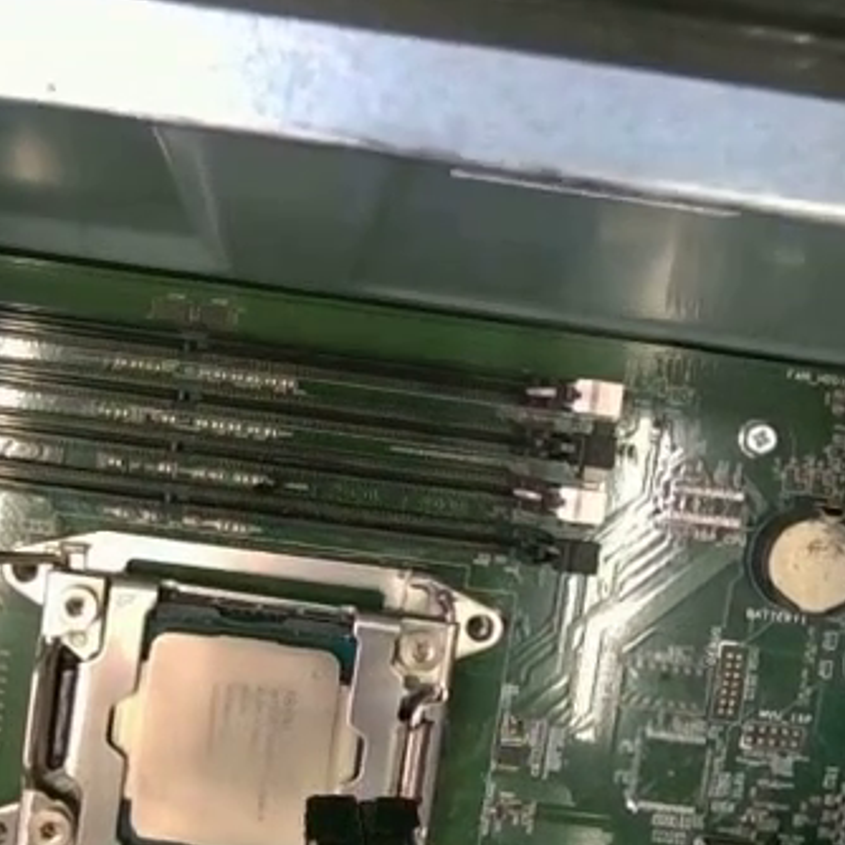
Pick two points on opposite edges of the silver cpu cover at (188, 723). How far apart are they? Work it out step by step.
True span ~ 8.2 cm
Edge pixels: (31, 704), (435, 755)
Apparent span = sqrt((435 - 31)**2 + (755 - 704)**2) = 407 px
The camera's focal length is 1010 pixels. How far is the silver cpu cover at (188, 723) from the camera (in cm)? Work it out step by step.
Distance = focal length * true span / apparent span = 1010 * 8.2 / 407 = 20.3 cm
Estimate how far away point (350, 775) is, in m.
0.202
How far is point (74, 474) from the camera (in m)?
0.204
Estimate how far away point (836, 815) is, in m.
0.213
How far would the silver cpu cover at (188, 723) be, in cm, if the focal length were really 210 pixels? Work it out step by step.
Distance = focal length * true span / apparent span = 210 * 8.2 / 407 = 4.2 cm
